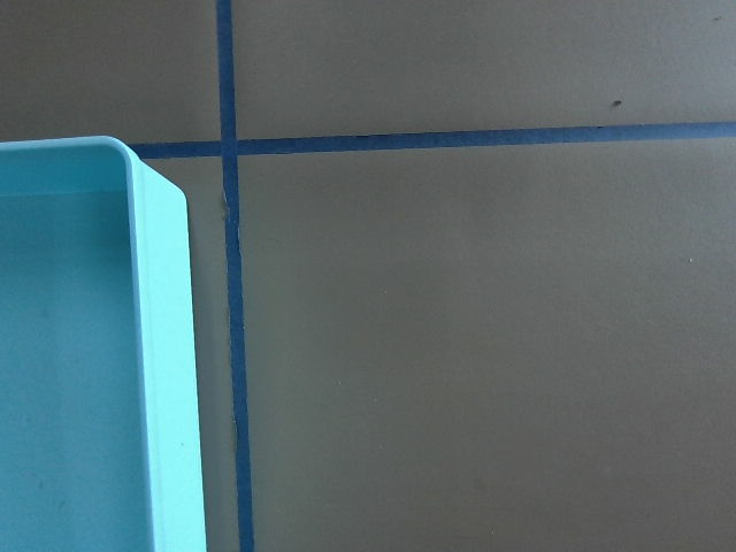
what is distance of the spot at column 384, row 411 to the camera
[cm] Use a full sentence.
From the viewpoint of this photo, the spot at column 384, row 411 is 36.6 centimeters away.
Estimate the camera's range to the spot at column 136, row 208. [cm] Use a full sentence.
The distance from the camera to the spot at column 136, row 208 is 25.4 centimeters.
Give me the range from the camera to the spot at column 619, row 253. [cm] Use a full sentence.
The estimated depth of the spot at column 619, row 253 from the camera is 36.5 centimeters.
